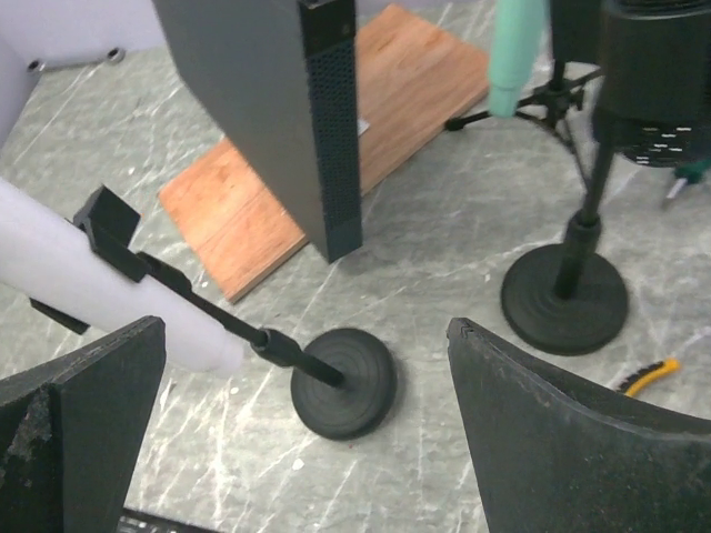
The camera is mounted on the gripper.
Q1. Which is more close to camera, the surface at (161, 76) or the surface at (638, 322)?
A1. surface at (638, 322)

Q2. what is distance of the surface at (442, 453) to the camera
(in mm)
A2. 440

Q3. How far away from the viewer does the surface at (229, 99) sit, in mm?
A3. 537

Q4. Is the surface at (682, 222) more in the foreground than the surface at (19, 23)?
A4. yes

Q5. Camera distance of the surface at (677, 148), in mm?
A5. 201

Q6. Distance of the surface at (677, 148) relative to the surface at (19, 23), in mm?
A6. 1055

